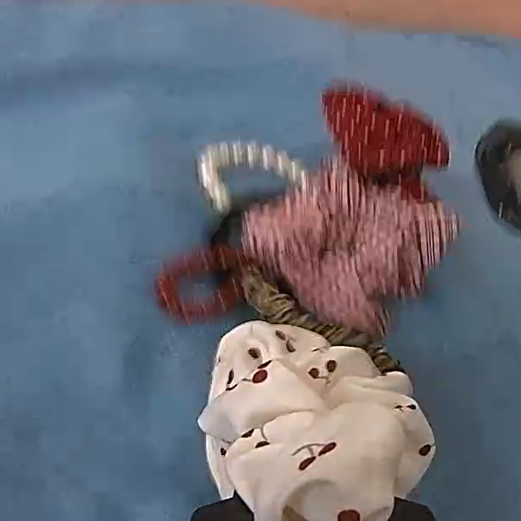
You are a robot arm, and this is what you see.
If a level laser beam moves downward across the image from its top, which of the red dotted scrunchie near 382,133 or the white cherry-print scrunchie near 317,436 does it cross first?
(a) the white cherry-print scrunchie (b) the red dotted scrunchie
b
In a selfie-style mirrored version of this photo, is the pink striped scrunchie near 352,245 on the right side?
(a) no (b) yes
a
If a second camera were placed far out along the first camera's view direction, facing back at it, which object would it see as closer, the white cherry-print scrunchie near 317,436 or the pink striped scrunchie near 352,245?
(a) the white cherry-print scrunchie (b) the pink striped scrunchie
b
